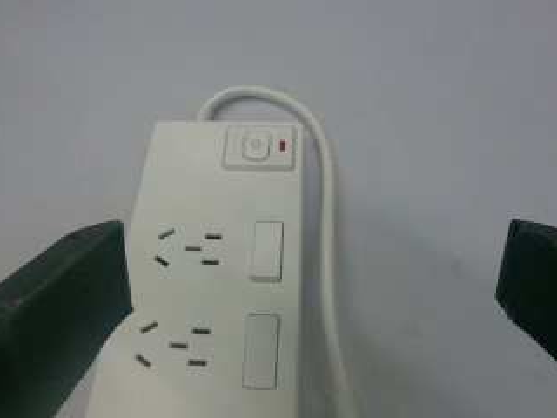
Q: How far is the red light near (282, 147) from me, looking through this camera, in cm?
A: 20 cm
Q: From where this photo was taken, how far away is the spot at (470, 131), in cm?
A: 23 cm
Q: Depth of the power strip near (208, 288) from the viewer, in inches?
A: 7 in
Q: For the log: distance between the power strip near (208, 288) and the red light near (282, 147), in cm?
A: 8 cm
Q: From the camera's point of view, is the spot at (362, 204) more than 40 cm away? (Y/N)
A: N
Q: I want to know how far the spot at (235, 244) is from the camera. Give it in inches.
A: 7 in
